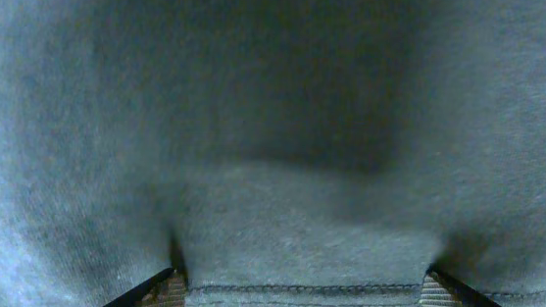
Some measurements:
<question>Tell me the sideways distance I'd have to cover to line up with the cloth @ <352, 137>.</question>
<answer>right: 0.5 in</answer>
